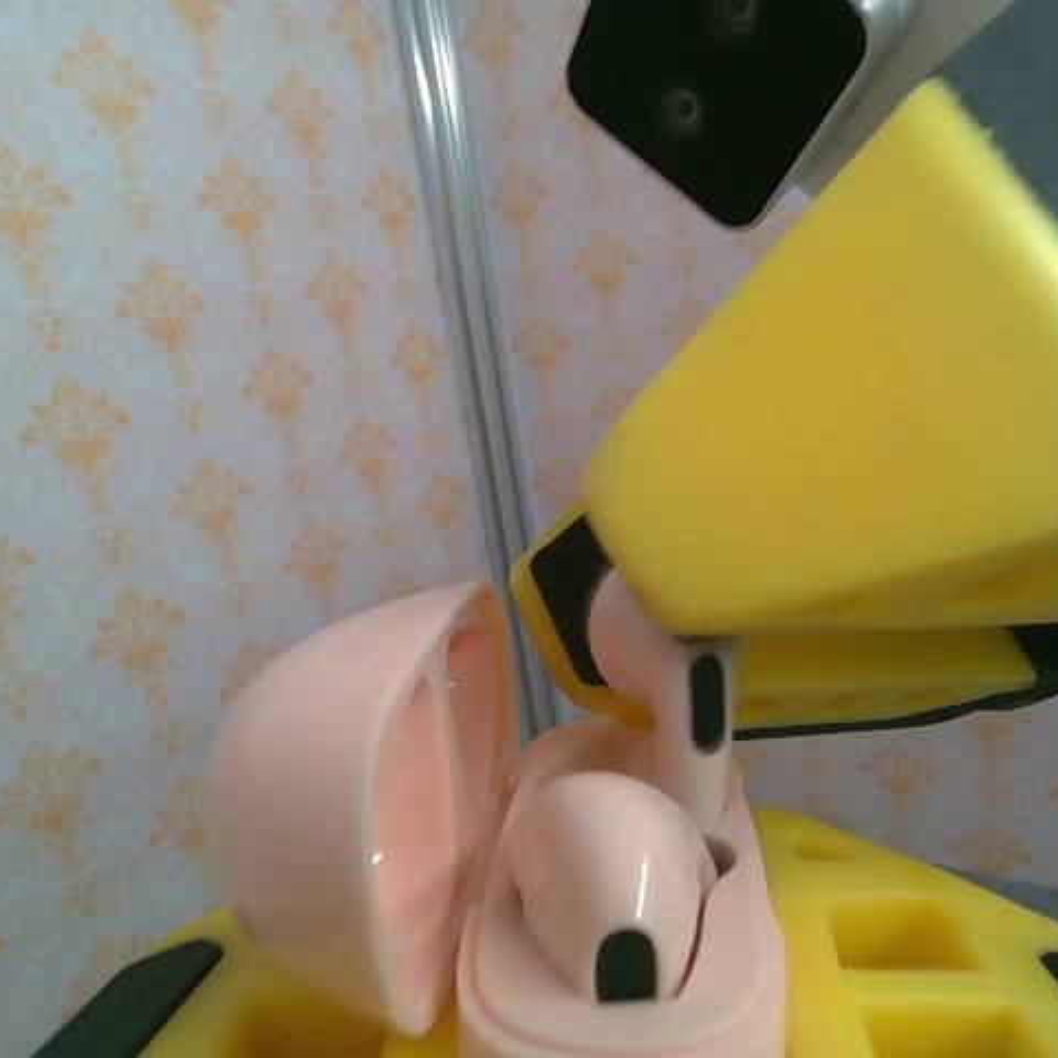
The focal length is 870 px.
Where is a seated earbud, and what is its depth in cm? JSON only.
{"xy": [609, 860], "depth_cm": 5.7}
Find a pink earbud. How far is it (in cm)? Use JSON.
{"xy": [682, 682], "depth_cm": 6.4}
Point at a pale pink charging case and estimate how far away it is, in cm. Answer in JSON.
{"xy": [369, 794], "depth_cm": 5.3}
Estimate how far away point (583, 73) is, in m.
0.13
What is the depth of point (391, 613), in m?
0.07
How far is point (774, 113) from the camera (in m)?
0.13
